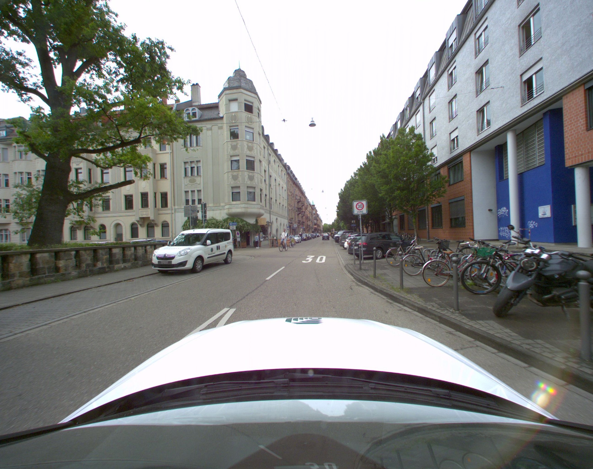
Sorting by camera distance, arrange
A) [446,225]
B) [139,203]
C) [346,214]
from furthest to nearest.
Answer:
[346,214] > [139,203] > [446,225]

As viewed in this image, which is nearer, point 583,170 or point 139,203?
point 583,170

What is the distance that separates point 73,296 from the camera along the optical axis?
582cm

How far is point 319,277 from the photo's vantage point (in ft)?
25.8

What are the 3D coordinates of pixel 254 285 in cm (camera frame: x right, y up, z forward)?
(-138, -156, 667)

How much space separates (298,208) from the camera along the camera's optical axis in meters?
64.6

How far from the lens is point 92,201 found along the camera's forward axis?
43.7 feet

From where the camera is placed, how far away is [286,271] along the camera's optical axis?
9.07 metres

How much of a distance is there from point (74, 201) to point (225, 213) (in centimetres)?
1517

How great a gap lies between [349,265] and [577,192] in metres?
10.7

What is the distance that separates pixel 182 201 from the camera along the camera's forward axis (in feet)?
91.0

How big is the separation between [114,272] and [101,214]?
27277mm

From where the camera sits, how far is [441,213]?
21.9m

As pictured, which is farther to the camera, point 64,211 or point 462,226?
point 462,226

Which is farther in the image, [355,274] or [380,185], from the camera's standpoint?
[380,185]

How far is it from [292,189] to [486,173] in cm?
4372

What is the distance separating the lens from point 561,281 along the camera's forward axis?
3.35 m

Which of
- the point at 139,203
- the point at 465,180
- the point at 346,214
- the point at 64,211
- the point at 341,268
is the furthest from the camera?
the point at 346,214

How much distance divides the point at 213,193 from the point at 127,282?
69.3 ft

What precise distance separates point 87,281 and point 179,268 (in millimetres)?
2841

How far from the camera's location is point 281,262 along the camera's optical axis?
1214 centimetres

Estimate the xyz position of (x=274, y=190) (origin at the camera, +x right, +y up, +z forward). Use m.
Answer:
(-4.52, 7.21, 38.06)

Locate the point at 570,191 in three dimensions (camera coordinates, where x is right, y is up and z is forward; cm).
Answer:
(1344, 205, 1105)
